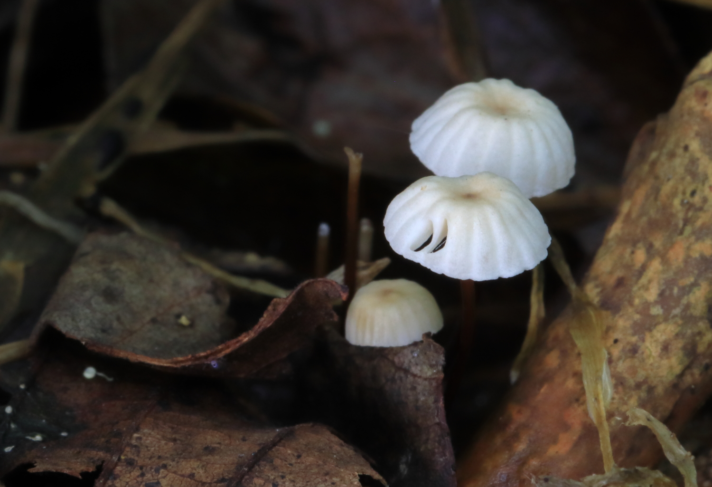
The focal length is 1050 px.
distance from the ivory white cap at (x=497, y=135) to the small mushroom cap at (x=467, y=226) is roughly 1.0 centimeters
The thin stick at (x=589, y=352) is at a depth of 7.3 centimeters.
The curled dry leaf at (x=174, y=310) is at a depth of 8.0 centimeters.
